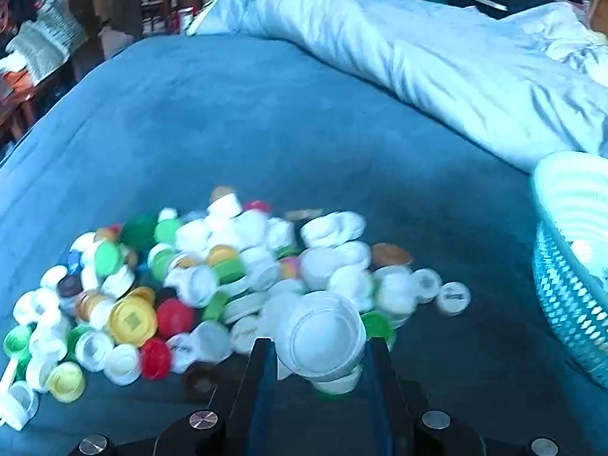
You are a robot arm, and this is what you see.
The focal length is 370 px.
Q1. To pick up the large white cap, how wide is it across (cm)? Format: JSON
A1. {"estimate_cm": 2.6}

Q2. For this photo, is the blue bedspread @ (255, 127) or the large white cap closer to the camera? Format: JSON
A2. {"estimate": "large white cap"}

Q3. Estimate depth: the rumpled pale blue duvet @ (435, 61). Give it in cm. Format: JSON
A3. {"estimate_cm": 66.3}

